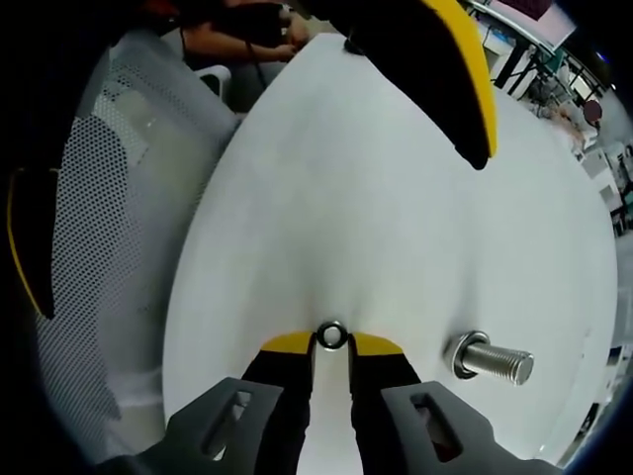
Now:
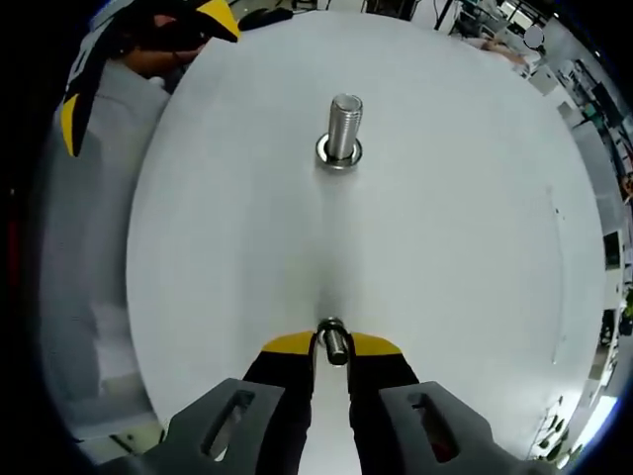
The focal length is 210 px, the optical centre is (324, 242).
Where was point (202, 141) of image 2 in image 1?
[295, 264]
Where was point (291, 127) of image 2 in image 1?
[428, 295]
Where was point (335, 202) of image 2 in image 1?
hidden
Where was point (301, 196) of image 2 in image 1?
hidden
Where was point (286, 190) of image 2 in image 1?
hidden
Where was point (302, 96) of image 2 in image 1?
[446, 237]
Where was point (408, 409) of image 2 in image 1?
on the gripper
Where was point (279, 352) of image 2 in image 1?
on the gripper
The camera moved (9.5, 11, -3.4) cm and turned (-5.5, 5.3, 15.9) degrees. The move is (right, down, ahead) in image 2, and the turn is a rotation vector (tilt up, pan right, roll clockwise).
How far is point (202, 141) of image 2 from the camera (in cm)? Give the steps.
Same point in image 1: (295, 264)
Lens distortion: too large to triangulate
Depth by eye ≈ 16.7 cm
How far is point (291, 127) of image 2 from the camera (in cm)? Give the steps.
Same point in image 1: (428, 295)
Lens distortion: too large to triangulate
Depth by eye ≈ 17.0 cm
